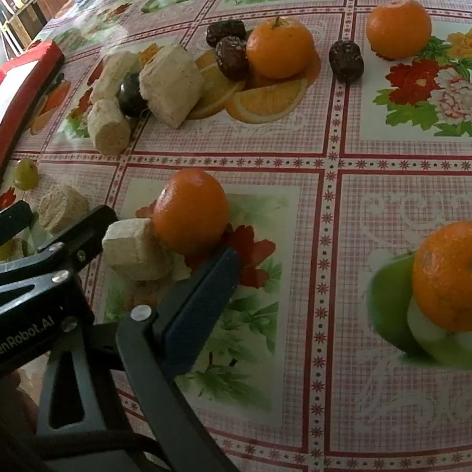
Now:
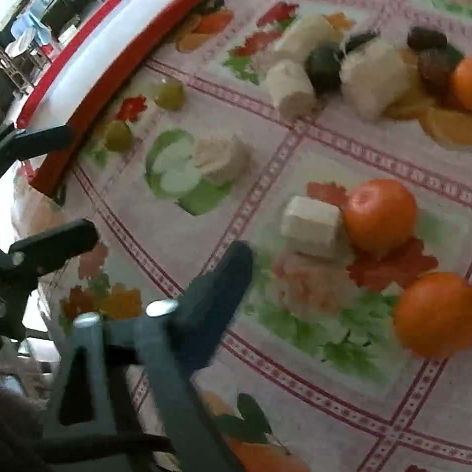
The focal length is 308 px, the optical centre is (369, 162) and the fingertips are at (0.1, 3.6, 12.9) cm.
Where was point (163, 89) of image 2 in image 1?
[19, 171]
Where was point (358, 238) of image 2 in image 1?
[168, 242]
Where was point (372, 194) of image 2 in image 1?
[168, 189]
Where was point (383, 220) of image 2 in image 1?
[179, 212]
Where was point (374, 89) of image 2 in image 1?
[168, 92]
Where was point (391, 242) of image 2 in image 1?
[211, 237]
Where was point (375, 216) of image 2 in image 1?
[170, 210]
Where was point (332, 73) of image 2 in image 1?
[137, 96]
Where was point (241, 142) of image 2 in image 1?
[74, 191]
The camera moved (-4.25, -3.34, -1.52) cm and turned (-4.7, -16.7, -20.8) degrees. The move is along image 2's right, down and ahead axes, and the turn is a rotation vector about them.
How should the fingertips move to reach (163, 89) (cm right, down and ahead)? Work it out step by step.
Match in image 1: (19, 171)
Lens distortion: too large to triangulate
Depth ~ 18.3 cm
Right of the camera ~ -15.0 cm
Down from the camera ~ -5.3 cm
From the fingertips = (right, down, depth) - fingertips = (-15.0, -5.3, 18.3) - (0.1, 3.6, 12.9) = (-15.1, -8.9, 5.4) cm
Would closing now pinch that exact spot? no
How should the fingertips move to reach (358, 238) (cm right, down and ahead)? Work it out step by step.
Match in image 1: (168, 242)
Lens distortion: too large to triangulate
Depth ~ 12.4 cm
Right of the camera = (x - centre x) * depth / focal length = (358 - 369) * 12.4 / 308 = -0.4 cm
Down from the camera = (y - centre y) * depth / focal length = (238 - 162) * 12.4 / 308 = 3.1 cm
From the fingertips = (right, down, depth) - fingertips = (-0.4, 3.1, 12.4) - (0.1, 3.6, 12.9) = (-0.5, -0.5, -0.5) cm
Would closing now pinch that exact spot? yes
